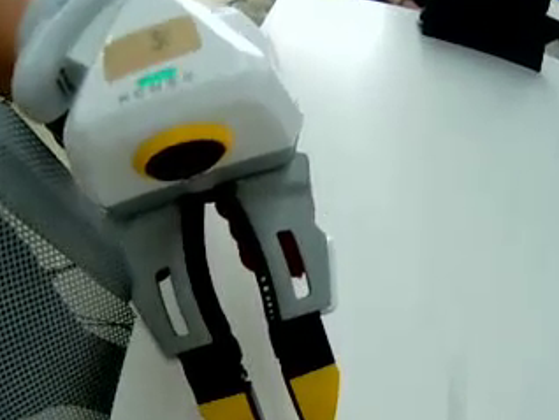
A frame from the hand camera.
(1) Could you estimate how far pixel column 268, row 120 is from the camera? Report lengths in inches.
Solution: Approx. 3.6 inches
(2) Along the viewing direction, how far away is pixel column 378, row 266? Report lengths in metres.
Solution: Approx. 0.266 metres
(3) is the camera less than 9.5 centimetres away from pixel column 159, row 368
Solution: No
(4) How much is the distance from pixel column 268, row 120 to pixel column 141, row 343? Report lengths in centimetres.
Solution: Approx. 19.8 centimetres
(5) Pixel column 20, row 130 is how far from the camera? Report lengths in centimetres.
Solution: Approx. 17.2 centimetres
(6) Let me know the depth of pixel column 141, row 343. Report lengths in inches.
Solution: Approx. 8.9 inches
